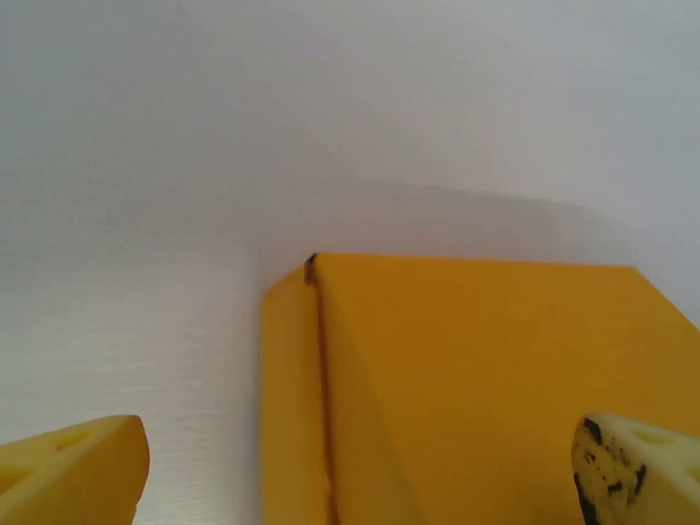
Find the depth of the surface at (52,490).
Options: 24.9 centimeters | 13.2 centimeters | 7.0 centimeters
7.0 centimeters
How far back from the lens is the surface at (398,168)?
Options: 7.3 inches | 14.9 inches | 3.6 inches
7.3 inches
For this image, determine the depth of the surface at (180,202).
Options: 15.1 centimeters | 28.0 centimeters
15.1 centimeters
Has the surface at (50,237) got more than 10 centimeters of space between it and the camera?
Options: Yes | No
Yes
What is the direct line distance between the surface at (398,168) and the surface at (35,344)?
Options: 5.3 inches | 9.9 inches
5.3 inches
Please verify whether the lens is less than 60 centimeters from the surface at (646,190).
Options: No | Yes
Yes
